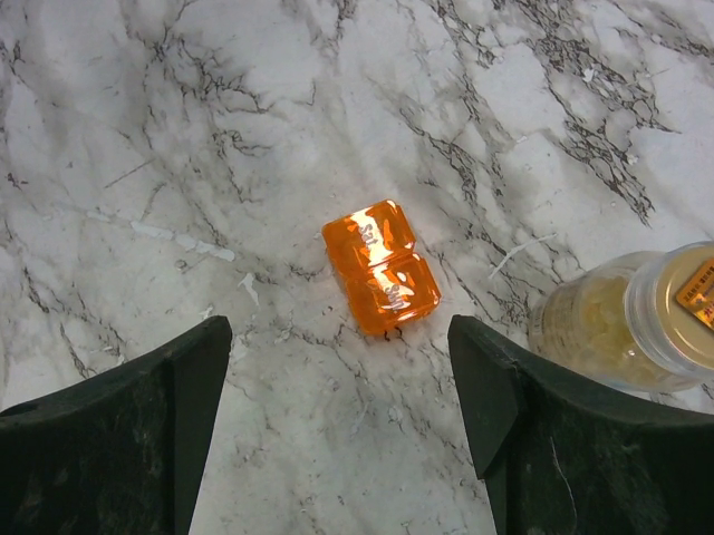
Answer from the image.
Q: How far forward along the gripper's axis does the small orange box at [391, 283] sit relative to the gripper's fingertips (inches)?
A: 1.6 inches
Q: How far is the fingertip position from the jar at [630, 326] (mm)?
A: 93 millimetres
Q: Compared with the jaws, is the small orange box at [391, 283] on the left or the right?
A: Right
